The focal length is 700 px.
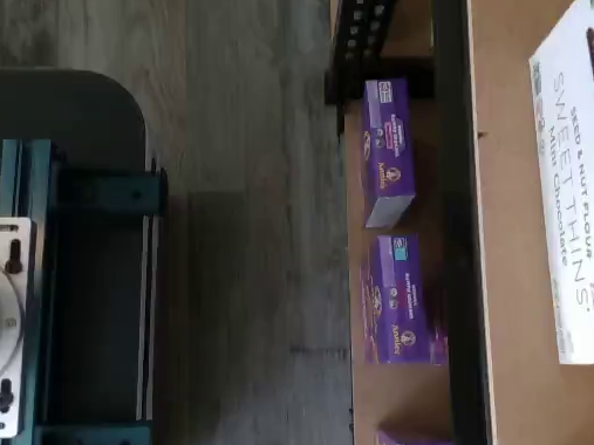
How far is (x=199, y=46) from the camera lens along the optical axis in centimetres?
86.0

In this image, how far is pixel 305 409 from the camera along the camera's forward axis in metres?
0.78

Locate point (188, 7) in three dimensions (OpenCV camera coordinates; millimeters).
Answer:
(-132, -261, 869)

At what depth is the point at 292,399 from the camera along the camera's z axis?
78.1cm

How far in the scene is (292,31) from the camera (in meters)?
0.86

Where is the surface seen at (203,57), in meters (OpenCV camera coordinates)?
(-0.112, -0.197, 0.857)

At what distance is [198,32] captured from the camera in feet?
2.83

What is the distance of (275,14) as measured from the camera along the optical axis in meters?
0.87

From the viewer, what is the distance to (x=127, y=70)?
0.85 m

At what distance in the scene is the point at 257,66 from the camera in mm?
854

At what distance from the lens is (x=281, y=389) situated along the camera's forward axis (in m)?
0.78
